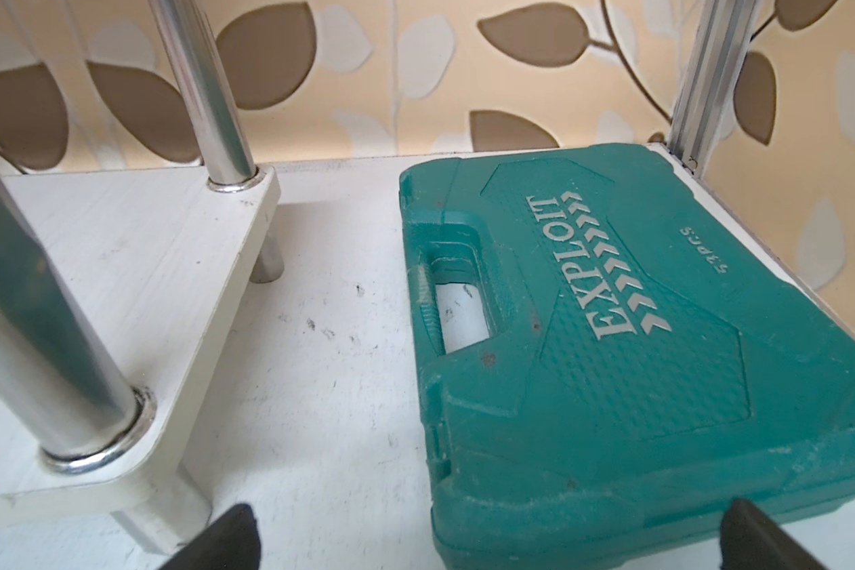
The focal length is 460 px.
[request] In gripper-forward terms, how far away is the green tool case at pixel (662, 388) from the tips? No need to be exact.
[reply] approx. 8 centimeters
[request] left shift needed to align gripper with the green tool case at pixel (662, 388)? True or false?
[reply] false
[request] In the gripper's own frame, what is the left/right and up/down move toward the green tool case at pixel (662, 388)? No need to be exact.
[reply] right: 7 centimeters; down: 3 centimeters
